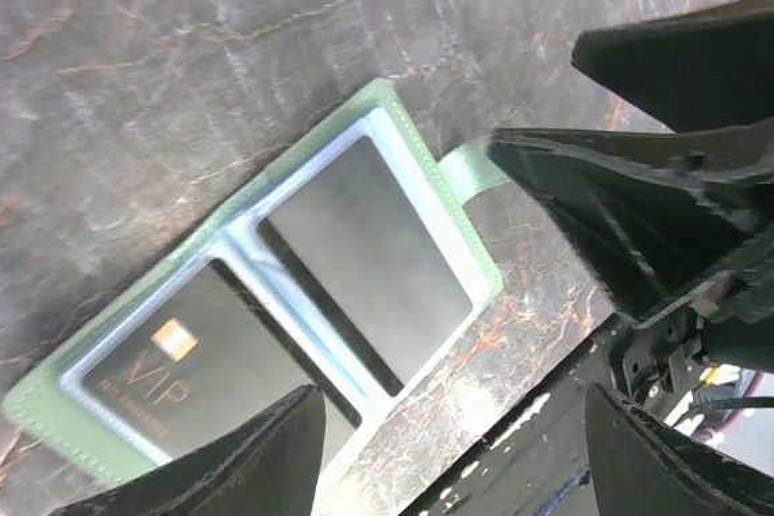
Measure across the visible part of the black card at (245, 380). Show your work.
Actual size ≈ 5.3 cm
Endpoints: (166, 453), (290, 340)
Apparent size = sqrt((290 - 166)^2 + (453 - 340)^2) = 168 px
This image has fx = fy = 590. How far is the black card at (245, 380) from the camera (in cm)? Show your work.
Distance = focal length * actual size / apparent size = 590 * 5.3 / 168 = 18.6 cm
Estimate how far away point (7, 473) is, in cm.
16.2
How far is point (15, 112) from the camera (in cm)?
15.1
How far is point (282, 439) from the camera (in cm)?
11.3
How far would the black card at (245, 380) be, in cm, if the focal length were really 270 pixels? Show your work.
Distance = focal length * actual size / apparent size = 270 * 5.3 / 168 = 8.5 cm
